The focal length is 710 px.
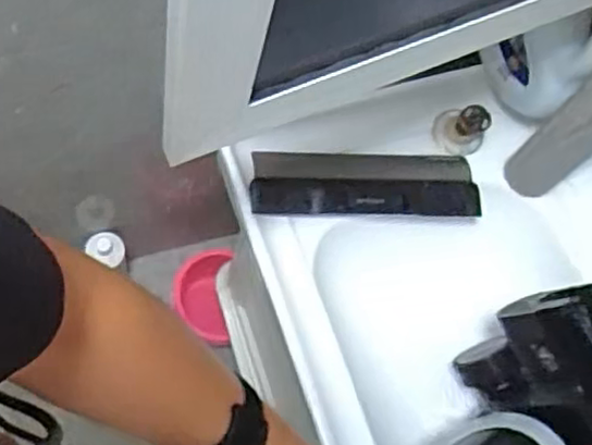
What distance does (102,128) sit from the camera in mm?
909

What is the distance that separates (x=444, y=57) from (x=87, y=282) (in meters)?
0.297

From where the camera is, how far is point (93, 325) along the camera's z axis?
400 mm

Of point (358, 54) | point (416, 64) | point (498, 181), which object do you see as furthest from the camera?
point (498, 181)

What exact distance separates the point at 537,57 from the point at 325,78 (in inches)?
17.55

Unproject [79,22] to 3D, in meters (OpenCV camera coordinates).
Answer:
(-0.226, -0.210, 0.705)

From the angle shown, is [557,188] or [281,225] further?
[557,188]

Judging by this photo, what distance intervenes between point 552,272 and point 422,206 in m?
0.191

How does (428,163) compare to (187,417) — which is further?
(428,163)

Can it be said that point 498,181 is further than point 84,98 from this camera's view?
Yes

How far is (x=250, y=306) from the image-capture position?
3.869ft

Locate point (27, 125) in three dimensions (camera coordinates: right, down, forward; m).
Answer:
(-0.332, -0.118, 0.835)

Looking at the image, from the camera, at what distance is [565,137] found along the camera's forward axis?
2.585ft

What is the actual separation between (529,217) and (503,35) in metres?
0.438

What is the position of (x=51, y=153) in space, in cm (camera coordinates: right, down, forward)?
(-32.8, -9.1, 91.6)

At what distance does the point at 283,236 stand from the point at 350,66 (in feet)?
1.284

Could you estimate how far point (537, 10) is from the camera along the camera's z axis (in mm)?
518

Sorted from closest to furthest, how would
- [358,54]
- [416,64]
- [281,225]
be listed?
[358,54]
[416,64]
[281,225]

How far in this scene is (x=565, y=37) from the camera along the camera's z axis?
0.783 metres

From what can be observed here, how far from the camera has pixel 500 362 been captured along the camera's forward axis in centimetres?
83.8

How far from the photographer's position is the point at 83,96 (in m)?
0.829

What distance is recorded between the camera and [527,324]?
76.5 cm

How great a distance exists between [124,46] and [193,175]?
0.424 m
